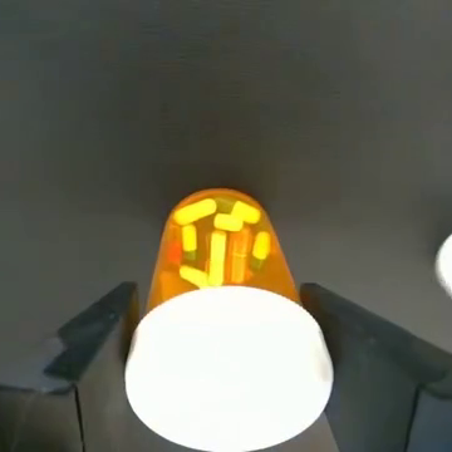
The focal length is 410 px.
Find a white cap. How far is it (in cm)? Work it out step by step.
Position in the image: (231, 365)
Endpoints: (126, 369), (332, 369)
Size in pixels = 332 - 126 = 206 px
Real size ~ 4.3 cm
Depth = focal length * real size / size in pixels = 410 * 4.3 / 206 = 8.6 cm
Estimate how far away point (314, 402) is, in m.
0.09
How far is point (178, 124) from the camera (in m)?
0.13
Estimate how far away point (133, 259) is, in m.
0.16
